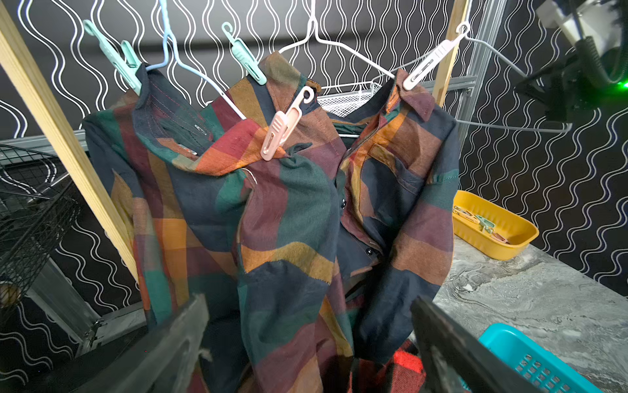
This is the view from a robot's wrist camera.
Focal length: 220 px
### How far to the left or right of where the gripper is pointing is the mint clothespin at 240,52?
8.4 centimetres to the left to line up with the mint clothespin at 240,52.

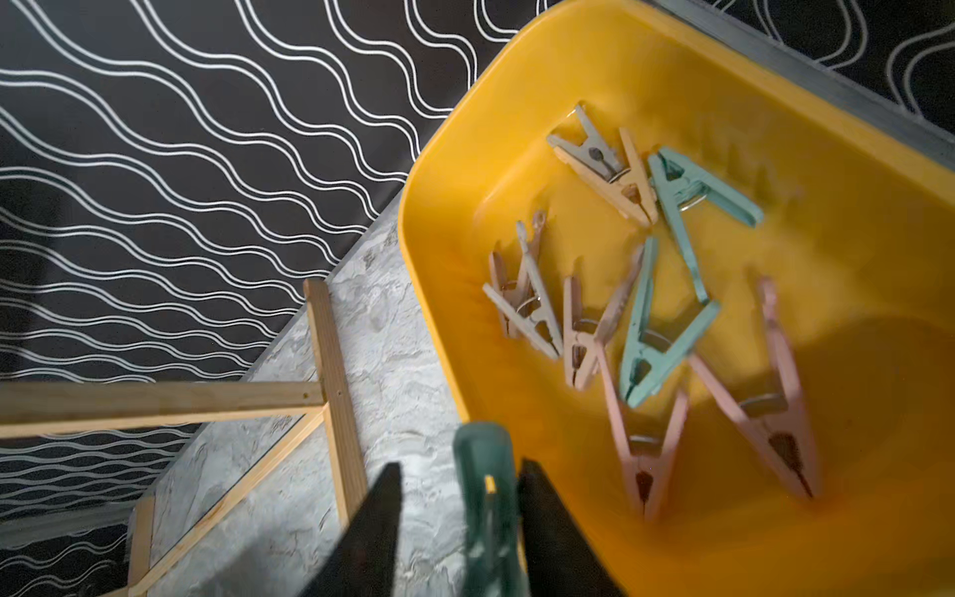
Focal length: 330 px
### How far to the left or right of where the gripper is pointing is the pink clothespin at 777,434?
12.3 centimetres to the right to line up with the pink clothespin at 777,434.

